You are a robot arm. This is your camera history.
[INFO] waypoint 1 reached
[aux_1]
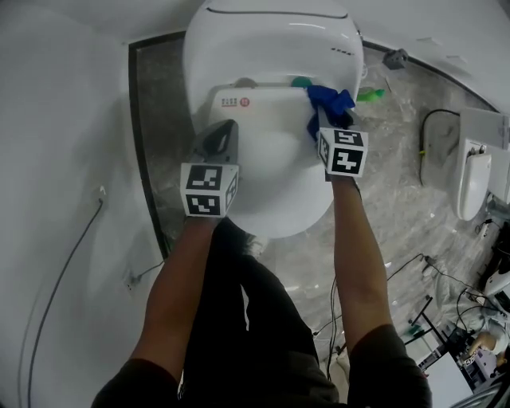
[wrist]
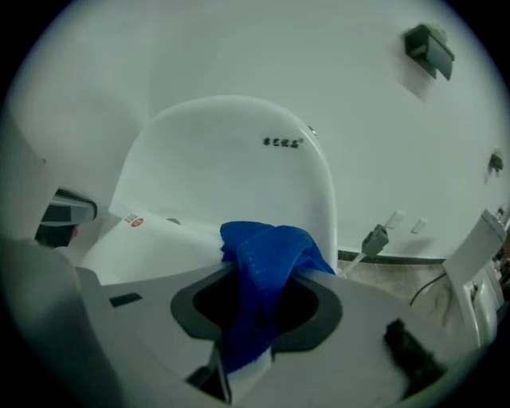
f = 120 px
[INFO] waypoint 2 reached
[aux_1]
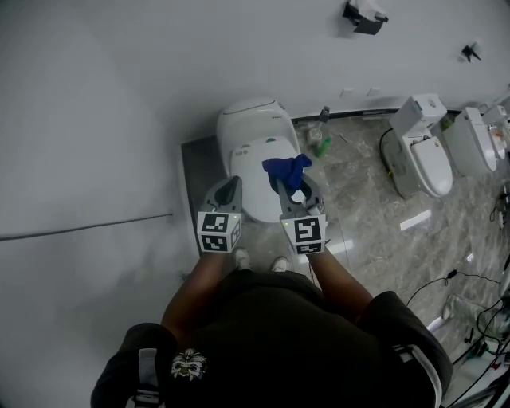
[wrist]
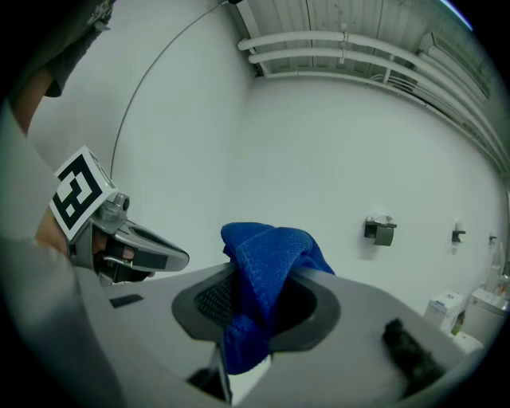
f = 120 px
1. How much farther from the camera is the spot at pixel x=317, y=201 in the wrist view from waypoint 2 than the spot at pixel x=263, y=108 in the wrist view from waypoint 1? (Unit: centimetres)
58.8 cm.
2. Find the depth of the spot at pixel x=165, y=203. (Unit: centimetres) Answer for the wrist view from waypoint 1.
Approx. 19.2 cm.
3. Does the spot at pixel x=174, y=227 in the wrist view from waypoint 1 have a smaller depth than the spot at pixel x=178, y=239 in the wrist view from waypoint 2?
Yes.
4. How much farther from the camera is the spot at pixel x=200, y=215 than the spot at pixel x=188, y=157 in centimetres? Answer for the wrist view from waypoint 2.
Approx. 15.5 cm.
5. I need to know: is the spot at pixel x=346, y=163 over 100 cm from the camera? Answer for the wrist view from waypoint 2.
No.
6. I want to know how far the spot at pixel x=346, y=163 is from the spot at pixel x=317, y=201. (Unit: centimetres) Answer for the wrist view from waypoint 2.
Approx. 34.8 cm.
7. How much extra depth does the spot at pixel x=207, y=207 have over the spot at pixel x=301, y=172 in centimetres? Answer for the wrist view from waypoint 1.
Approx. 5.0 cm.
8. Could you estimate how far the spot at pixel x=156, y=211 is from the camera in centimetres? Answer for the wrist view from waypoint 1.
Approx. 18.6 cm.
